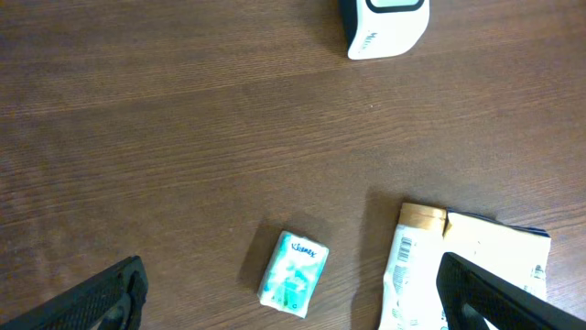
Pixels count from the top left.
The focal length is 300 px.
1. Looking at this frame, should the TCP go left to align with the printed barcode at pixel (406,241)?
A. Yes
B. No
B
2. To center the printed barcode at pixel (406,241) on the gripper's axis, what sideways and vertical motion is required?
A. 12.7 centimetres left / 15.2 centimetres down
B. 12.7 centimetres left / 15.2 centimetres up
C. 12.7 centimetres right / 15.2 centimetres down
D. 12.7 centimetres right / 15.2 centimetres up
C
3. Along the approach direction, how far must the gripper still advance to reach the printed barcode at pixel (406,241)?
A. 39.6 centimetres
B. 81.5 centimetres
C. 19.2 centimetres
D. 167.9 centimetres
C
